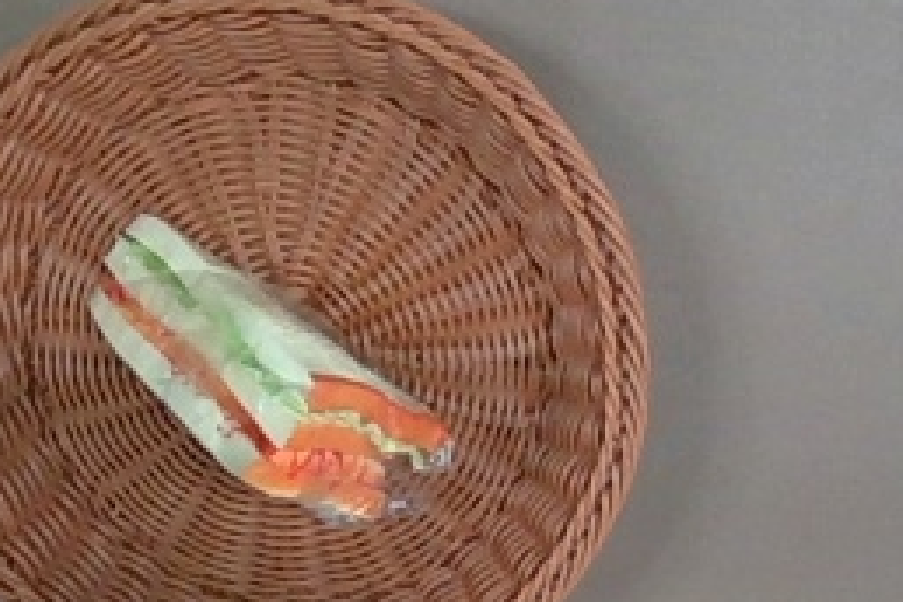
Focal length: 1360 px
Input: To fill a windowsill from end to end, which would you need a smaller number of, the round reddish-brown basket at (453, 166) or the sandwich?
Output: The round reddish-brown basket.
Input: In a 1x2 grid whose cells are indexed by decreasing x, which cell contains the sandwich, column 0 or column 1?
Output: Column 1.
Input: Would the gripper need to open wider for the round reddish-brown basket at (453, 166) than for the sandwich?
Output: Yes.
